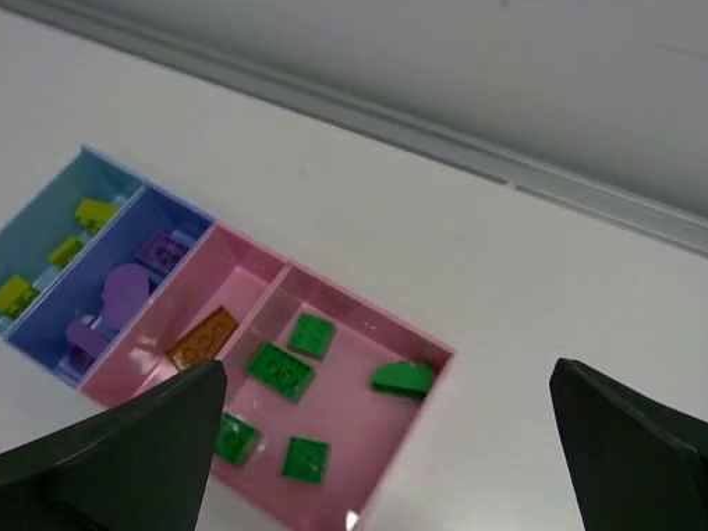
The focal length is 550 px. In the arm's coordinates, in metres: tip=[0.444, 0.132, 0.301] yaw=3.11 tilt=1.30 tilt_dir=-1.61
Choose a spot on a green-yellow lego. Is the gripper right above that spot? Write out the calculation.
Green-yellow lego: at (17, 293)
Where the gripper would land: (391, 492)
Offset right in the picture ≈ -0.316 m
Offset up in the picture ≈ 0.159 m
Picture right, in the arm's axes = (cos(yaw), sin(yaw)) = (cos(3.11), sin(3.11)) = (-1.000, 0.032)
Picture up, in the arm's axes = (-sin(yaw), cos(yaw)) = (-0.032, -1.000)
Move = offset right × picture right + offset up × picture up = -0.316 × (-1.000, 0.032) + 0.159 × (-0.032, -1.000) = (0.311, -0.169) m
Target = tip + move = (0.444, 0.132) + (0.311, -0.169) = (0.755, -0.037) m
Distance to move = √(0.311² + (-0.169)²) = 0.354 m
Lined up (within 0.02 m)? 0.354 ≥ 0.02, so no
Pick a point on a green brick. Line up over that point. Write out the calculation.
Green brick: at (311, 337)
Where the gripper would land: (391, 492)
Offset right in the picture ≈ -0.066 m
Offset up in the picture ≈ 0.122 m
Picture right, in the arm's axes = (cos(yaw), sin(yaw)) = (cos(3.11), sin(3.11)) = (-1.000, 0.032)
Picture up, in the arm's axes = (-sin(yaw), cos(yaw)) = (-0.032, -1.000)
Move = offset right × picture right + offset up × picture up = -0.066 × (-1.000, 0.032) + 0.122 × (-0.032, -1.000) = (0.062, -0.124) m
Target = tip + move = (0.444, 0.132) + (0.062, -0.124) = (0.506, 0.008) m
Distance to move = √(0.062² + (-0.124)²) = 0.139 m
Lined up already (within 0.02 m)? 0.139 ≥ 0.02, so no
